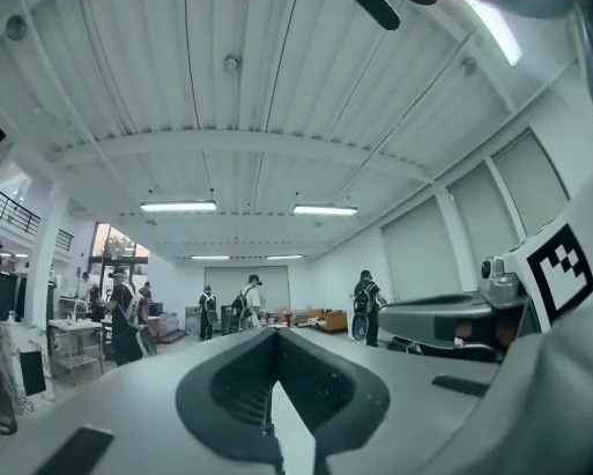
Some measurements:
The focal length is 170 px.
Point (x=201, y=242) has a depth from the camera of 4.70 m.
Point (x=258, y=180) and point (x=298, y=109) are 1.27 m apart.
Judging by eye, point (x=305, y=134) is 1.97 m from the camera.
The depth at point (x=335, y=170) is 2.66 m.
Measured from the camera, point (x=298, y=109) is 1.63 m away.
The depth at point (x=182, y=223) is 3.48 m.
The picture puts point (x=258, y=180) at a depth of 2.63 m.
